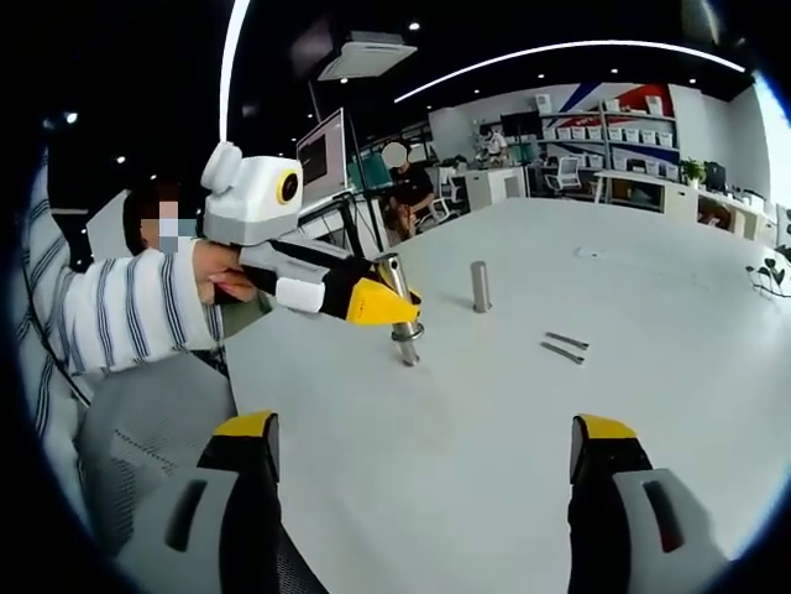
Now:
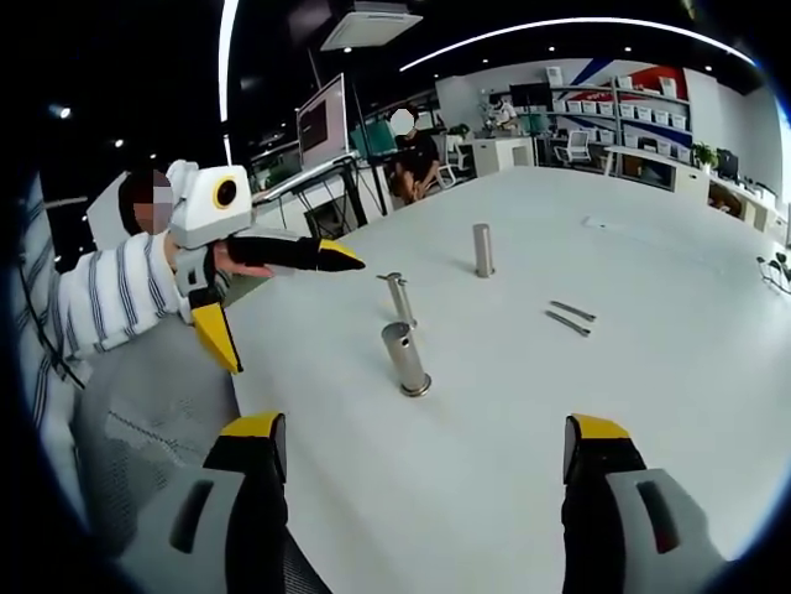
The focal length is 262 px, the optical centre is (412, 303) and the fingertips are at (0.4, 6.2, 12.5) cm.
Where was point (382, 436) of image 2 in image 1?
[386, 462]
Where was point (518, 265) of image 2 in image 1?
[514, 299]
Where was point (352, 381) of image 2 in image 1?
[356, 413]
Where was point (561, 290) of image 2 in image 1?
[556, 321]
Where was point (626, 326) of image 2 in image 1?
[618, 350]
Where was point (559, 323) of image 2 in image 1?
[555, 353]
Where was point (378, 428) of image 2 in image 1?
[383, 456]
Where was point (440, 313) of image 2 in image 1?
[441, 350]
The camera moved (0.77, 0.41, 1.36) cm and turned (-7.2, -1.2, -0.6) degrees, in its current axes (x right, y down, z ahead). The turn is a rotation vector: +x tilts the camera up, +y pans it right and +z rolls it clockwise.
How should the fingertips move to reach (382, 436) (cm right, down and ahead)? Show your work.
Same point in image 1: (386, 462)
Lens distortion: too large to triangulate
Depth by eye ≈ 17.8 cm
Right of the camera ≈ -2.3 cm
Down from the camera ≈ 9.9 cm
From the fingertips = (right, down, depth) - fingertips = (-2.3, 9.9, 17.8) - (0.4, 6.2, 12.5) = (-2.7, 3.7, 5.3) cm
If I closed now, would that point be between the fingertips? no
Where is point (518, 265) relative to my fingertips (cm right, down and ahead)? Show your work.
Same point in image 1: (514, 299)
Lens distortion: small
Corrected for the turn = (514, 299) rotated by (7.2, 1.2, 0.6) degrees = (522, 267)
Shift in x = 522 - 518 = 4 px, too small to triangulate
Depth by eye ≈ 32.3 cm
Right of the camera ≈ 13.9 cm
Down from the camera ≈ -5.0 cm
From the fingertips = (right, down, depth) - fingertips = (13.9, -5.0, 32.3) - (0.4, 6.2, 12.5) = (13.5, -11.2, 19.8) cm
If I closed now, would that point be between the fingertips? no
